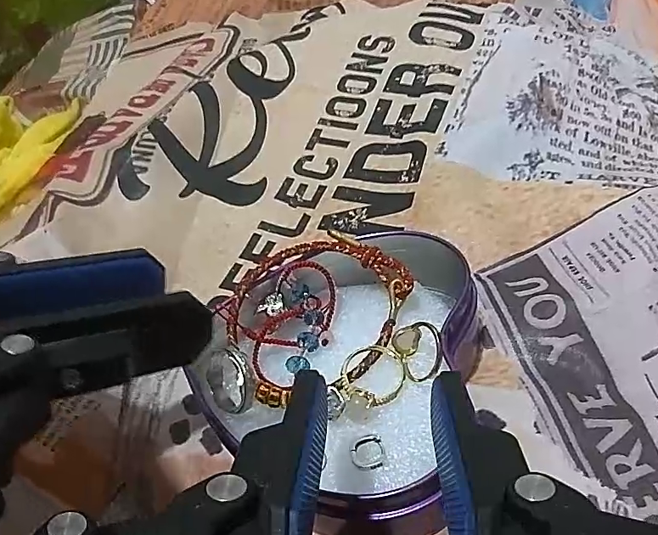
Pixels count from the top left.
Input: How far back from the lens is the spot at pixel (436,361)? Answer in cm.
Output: 15.6 cm
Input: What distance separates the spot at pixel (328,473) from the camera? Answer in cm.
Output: 13.2 cm
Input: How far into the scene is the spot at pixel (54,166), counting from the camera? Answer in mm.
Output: 423 mm
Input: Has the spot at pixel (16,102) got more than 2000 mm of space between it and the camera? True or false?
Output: false
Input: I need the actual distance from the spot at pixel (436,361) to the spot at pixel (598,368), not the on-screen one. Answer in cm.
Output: 6.0 cm
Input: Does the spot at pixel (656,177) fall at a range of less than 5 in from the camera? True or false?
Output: false
